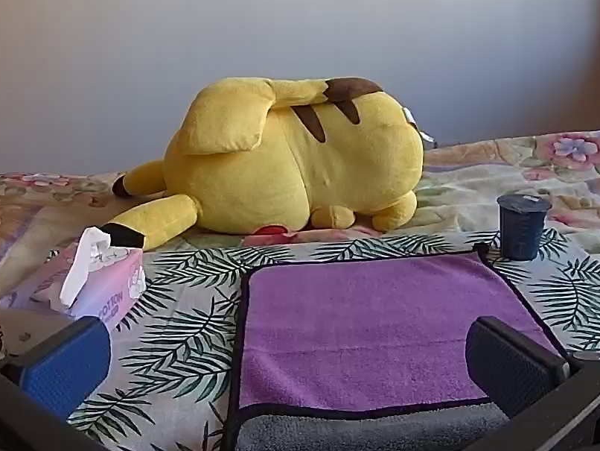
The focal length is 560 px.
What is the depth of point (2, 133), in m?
1.757
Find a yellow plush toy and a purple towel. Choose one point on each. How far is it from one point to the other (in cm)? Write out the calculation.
Yellow plush toy: at (259, 152), depth ≈ 75.5 cm
Purple towel: at (346, 351), depth ≈ 45.5 cm
Offset across the image ≈ 21.0 cm
Depth offset = 75.5 − 45.5 = 30.0 cm
Total distance = √(offset across the image² + depth offset²) = √(21.0² + 30.0²) = 36.6 cm
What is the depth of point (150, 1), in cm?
166.1
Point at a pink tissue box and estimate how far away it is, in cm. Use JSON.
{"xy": [27, 317], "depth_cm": 43.2}
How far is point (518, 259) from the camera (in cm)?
61.8
